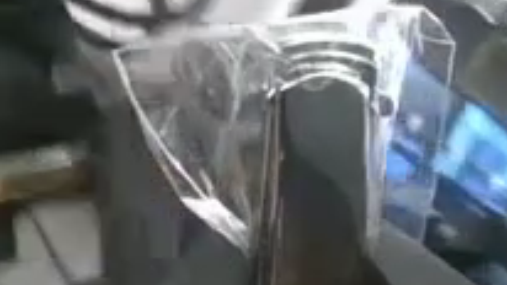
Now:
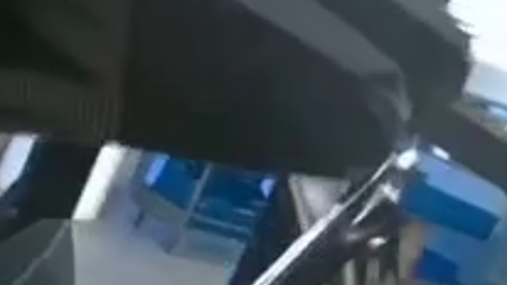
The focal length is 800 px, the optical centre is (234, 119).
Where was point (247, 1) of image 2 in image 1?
moved
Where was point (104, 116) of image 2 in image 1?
moved
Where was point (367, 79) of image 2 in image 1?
moved
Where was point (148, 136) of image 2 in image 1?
moved
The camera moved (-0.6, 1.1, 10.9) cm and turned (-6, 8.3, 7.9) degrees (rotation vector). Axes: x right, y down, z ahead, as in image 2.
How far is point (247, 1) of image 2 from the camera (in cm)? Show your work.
In image 1: it moved, so can't triangulate
Estimated depth ≈ 9.2 cm
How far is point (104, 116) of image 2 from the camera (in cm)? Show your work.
In image 1: it moved, so can't triangulate
Estimated depth ≈ 10.6 cm
